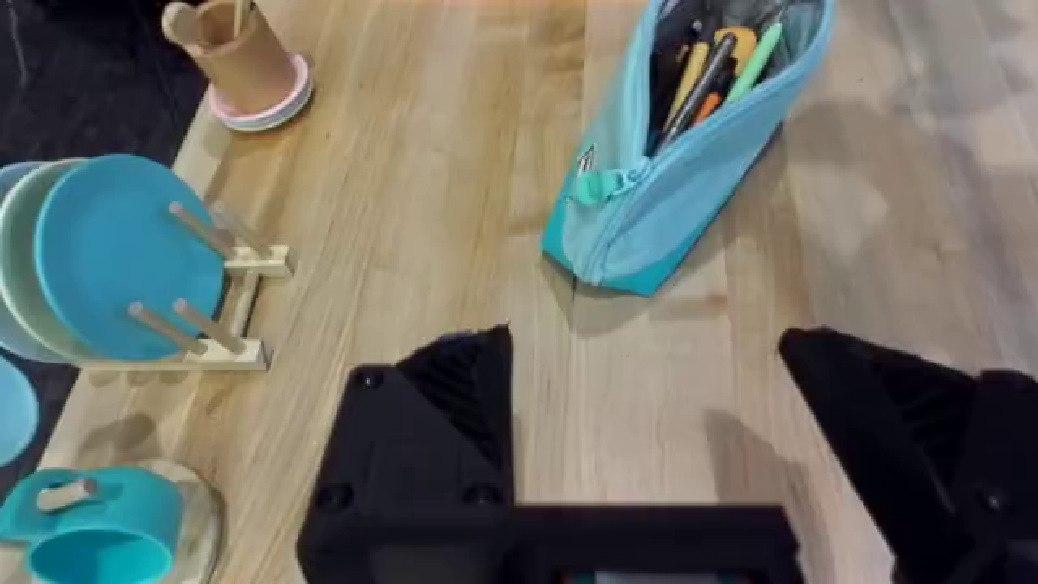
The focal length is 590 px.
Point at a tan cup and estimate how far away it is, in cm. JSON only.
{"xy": [247, 62], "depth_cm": 41.6}
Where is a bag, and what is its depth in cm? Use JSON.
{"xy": [639, 203], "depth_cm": 30.0}
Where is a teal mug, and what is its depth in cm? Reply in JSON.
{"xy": [99, 542], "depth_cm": 27.0}
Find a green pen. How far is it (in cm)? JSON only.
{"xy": [769, 41], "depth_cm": 36.6}
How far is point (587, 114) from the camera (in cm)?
42.8
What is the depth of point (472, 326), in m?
0.359
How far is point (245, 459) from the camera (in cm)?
33.9
